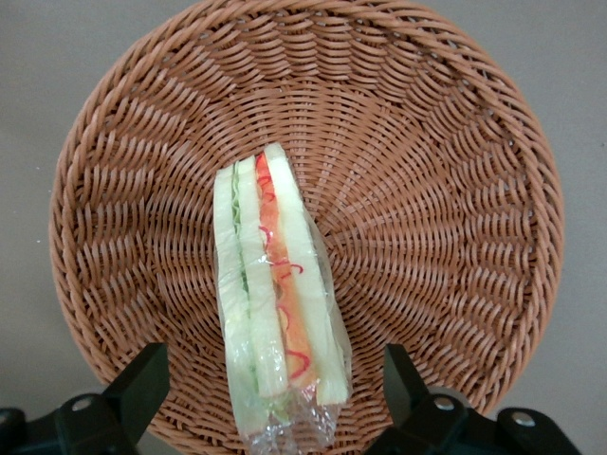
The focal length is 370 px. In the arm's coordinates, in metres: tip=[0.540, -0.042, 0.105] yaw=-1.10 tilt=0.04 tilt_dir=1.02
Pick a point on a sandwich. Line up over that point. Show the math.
Sandwich: at (276, 303)
Where the gripper would land: (278, 350)
Offset right in the picture: about -0.001 m
Offset up in the picture: about 0.022 m
Picture right, in the arm's axes = (cos(yaw), sin(yaw)) = (cos(-1.10), sin(-1.10)) = (0.454, -0.891)
Picture up, in the arm's axes = (-sin(yaw), cos(yaw)) = (0.891, 0.454)
Move = offset right * picture right + offset up * picture up = -0.001 * (0.454, -0.891) + 0.022 * (0.891, 0.454) = (0.019, 0.011) m
Goal = tip + move = (0.540, -0.042) + (0.019, 0.011) = (0.559, -0.031) m
Length of the move = sqrt(0.019^2 + 0.011^2) = 0.022 m
Lined up before moving (within 0.02 m)? 0.022 >= 0.02, so no
